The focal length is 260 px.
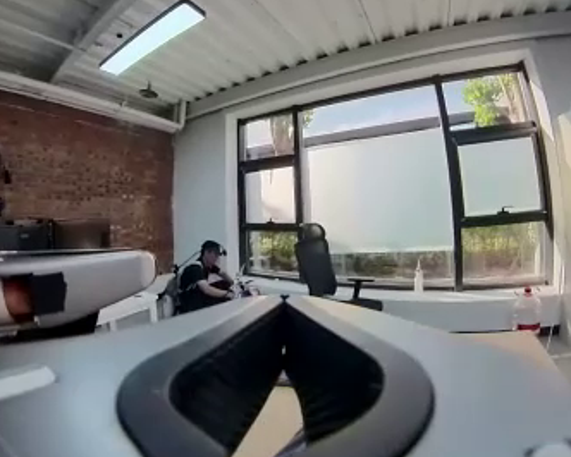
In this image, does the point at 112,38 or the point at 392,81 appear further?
the point at 392,81

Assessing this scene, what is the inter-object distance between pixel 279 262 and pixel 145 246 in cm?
185.5

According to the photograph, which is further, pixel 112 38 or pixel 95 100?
pixel 95 100

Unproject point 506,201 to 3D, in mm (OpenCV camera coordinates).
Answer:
(2063, -156, 1996)

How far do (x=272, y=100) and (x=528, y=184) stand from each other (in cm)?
284.5

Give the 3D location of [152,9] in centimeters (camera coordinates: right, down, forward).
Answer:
(-105.7, -163.2, 140.8)

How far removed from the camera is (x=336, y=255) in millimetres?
2937

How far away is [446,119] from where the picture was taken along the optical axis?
214.1 centimetres

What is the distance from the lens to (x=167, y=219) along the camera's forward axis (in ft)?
12.098

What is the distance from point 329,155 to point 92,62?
2.843 metres

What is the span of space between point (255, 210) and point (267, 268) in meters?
0.786

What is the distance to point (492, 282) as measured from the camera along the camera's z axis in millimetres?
2129

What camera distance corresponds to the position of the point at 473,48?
167.2 centimetres

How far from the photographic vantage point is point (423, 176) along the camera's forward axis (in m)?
2.377

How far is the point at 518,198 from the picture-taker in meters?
1.935

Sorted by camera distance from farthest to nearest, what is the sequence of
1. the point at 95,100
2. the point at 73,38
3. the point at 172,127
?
the point at 172,127 → the point at 95,100 → the point at 73,38

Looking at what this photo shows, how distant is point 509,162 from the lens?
192.8cm

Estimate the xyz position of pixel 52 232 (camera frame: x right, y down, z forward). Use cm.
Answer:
(-112.0, 7.4, 102.4)

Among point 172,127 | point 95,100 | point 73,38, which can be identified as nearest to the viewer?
point 73,38

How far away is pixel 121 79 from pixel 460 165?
3858mm

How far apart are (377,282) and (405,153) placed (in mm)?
1377

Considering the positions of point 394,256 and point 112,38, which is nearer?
point 112,38

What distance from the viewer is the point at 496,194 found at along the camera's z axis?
203.8cm
